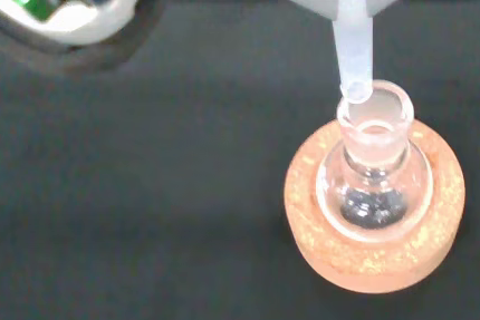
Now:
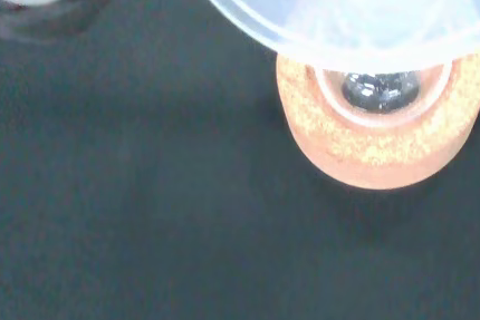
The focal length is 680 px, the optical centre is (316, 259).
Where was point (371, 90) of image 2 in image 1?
[365, 212]
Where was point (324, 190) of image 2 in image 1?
[327, 294]
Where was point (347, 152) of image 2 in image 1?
[346, 264]
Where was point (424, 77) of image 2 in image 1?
[410, 200]
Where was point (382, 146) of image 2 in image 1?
[376, 258]
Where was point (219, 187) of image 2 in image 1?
[234, 294]
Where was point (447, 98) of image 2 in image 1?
[430, 217]
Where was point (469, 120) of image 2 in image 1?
[450, 235]
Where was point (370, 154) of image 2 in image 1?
[366, 265]
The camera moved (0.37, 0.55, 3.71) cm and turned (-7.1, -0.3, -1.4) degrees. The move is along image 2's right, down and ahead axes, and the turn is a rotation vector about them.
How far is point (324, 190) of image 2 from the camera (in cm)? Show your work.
Same point in image 1: (327, 294)
Lens distortion: small
Without the rotation = (327, 294) rotated by (7.1, 0.3, 1.4) degrees = (331, 210)
Parallax in y = 210 − 190 = 20 px
Pixels from centre = 210 − 259 = -49 px
Depth = (focal length × move down − pixels from centre × move ahead) / parallax = (680 × 0.55 − (-49) × 3.71) / 20 = (374 − (-181.79)) / 20 = 555.79 / 20 = 27.8 cm
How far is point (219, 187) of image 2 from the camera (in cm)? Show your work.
Same point in image 1: (234, 294)
Lens distortion: small
Without the rotation = (234, 294) rotated by (7.1, 0.3, 1.4) degrees = (238, 208)
Parallax in y = 208 − 187 = 21 px
Pixels from centre = 208 − 259 = -51 px
Depth = (focal length × move down − pixels from centre × move ahead) / parallax = (680 × 0.55 − (-51) × 3.71) / 21 = (374 − (-189.21)) / 21 = 563.21 / 21 = 26.8 cm
